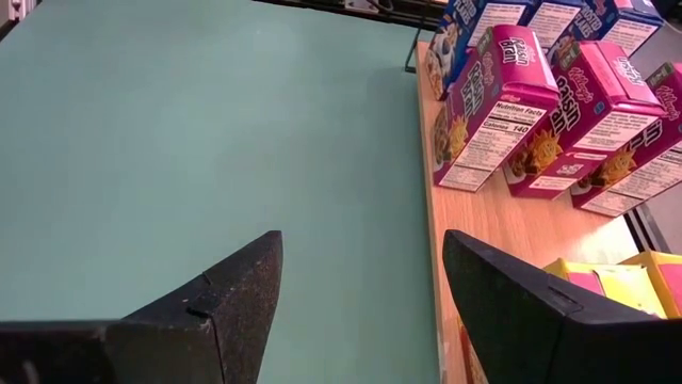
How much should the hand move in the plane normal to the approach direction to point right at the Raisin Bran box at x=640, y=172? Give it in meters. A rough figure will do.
0.23 meters right, 0.03 meters down.
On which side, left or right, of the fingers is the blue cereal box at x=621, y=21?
Right.
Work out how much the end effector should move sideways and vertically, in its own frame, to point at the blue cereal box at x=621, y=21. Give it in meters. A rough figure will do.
0.24 meters right, 0.09 meters up.
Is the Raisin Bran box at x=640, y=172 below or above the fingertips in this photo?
Above.
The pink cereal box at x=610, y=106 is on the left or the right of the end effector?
Right.
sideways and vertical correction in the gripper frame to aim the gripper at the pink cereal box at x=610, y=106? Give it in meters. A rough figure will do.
0.17 meters right, 0.03 meters up.
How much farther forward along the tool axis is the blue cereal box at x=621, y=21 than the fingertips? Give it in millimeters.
249 millimeters.
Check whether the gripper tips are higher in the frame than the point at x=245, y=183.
Nope.
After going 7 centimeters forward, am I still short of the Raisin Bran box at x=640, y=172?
Yep.
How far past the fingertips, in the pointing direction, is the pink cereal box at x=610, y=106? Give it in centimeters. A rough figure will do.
14 centimeters.
